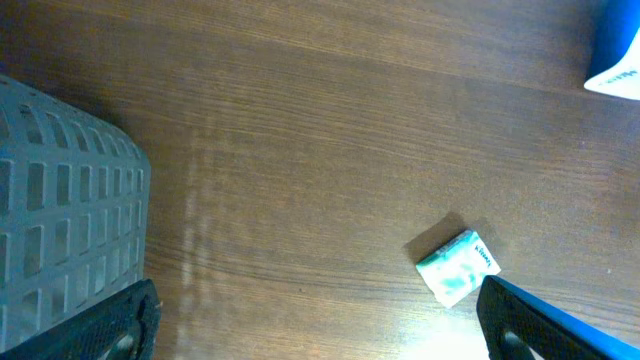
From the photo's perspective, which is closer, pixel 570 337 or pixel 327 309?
pixel 570 337

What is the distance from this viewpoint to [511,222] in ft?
1.267

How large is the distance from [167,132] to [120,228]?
123mm

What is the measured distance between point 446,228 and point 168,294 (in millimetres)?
330

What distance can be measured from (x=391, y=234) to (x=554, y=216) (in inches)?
7.92

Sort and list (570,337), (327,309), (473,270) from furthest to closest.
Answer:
(327,309)
(473,270)
(570,337)

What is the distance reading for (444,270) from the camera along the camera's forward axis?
355 mm

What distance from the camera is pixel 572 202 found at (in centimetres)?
39.0

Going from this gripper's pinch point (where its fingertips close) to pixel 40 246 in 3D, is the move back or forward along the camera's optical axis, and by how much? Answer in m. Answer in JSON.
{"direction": "forward", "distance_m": 0.087}

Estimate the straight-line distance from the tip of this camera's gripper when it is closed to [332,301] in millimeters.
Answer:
301

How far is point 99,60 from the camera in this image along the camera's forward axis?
1.186 ft

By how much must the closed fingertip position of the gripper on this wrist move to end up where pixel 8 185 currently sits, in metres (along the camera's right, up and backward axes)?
(-0.153, 0.031, -0.062)

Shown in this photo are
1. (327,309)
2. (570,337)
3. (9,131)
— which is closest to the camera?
(570,337)

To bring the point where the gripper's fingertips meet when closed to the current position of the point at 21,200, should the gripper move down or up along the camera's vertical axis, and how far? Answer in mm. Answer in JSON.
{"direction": "up", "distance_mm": 23}

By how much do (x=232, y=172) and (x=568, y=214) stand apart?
404 mm

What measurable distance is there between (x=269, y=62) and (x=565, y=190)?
384mm

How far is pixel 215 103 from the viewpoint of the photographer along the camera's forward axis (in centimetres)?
36.8

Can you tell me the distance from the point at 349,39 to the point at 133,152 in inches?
10.34

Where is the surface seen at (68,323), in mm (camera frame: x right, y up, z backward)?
(-54, -31, -69)

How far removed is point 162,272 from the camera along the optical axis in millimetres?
367

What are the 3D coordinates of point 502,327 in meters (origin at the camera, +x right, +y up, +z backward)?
(0.046, -0.037, -0.081)

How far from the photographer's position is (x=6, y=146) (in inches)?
6.19

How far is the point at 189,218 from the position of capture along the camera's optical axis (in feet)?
1.207

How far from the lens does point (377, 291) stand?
37.9cm

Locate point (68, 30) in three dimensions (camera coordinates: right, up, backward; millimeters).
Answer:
(-284, 168, -360)

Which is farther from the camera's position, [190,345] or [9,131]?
[190,345]
